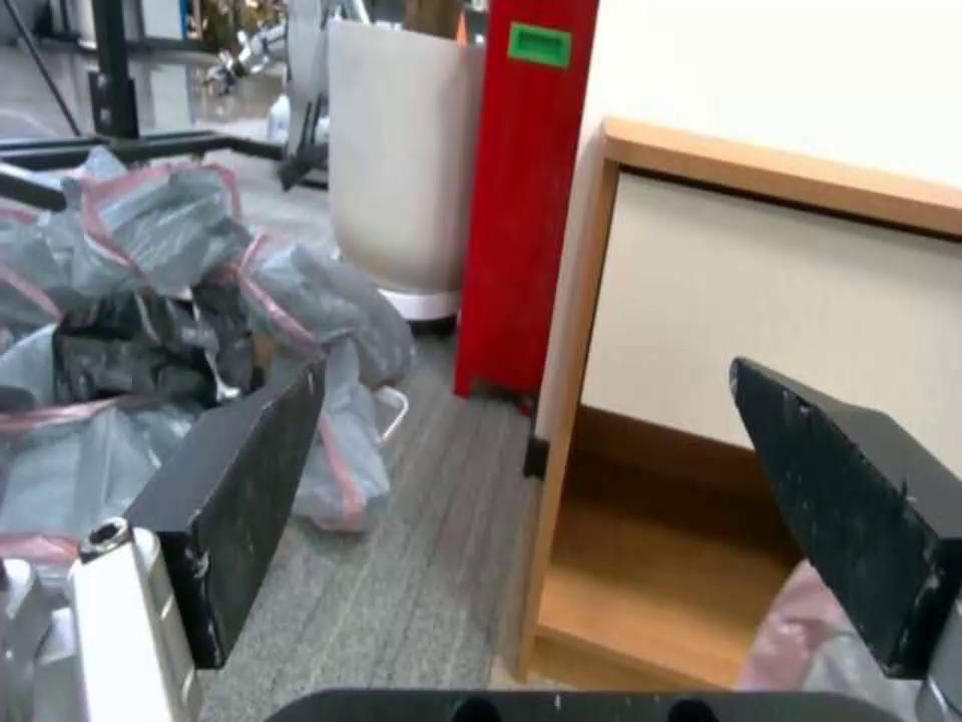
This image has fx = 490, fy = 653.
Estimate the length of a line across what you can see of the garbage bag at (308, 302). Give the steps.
Real size ≈ 32.2 cm
Edges: (239, 270), (413, 351)
Apparent size = √((413 - 239)² + (351 - 270)²) = 192 px
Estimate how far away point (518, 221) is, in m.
0.830
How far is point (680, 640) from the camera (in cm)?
51.6
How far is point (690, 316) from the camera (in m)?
0.372
